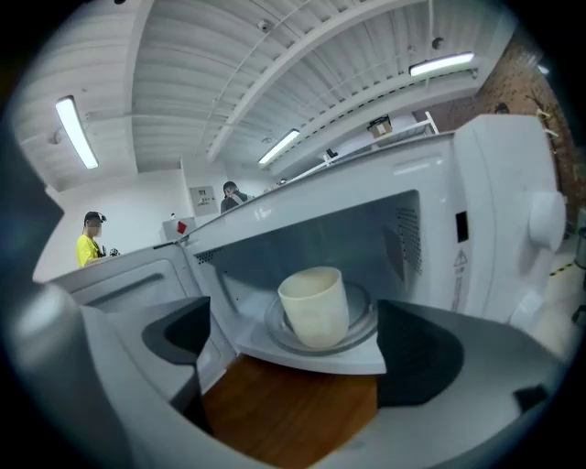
Taking 6 m as the threshold, is the spot at (210, 191) beyond it from the camera? -> No.
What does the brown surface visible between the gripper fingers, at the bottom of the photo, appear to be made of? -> It appears to be made of wood.
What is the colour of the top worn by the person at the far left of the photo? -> The top is bright yellow.
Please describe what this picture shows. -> The picture shows a wide-angle view past two gripper fingers towards an open white microwave containing a cream cup on its turntable, with two people in the background of a room with a white ceiling.
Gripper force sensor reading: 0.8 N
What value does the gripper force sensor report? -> 0.8 N
